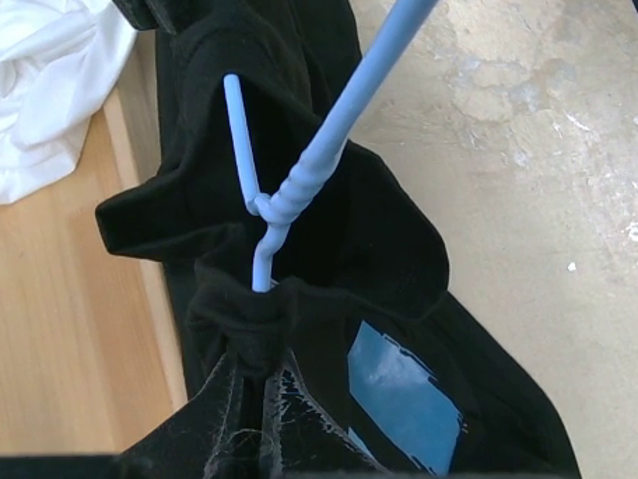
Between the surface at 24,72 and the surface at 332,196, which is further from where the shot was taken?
The surface at 24,72
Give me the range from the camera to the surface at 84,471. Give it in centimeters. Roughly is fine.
3 cm
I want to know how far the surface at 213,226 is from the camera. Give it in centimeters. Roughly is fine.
18 cm
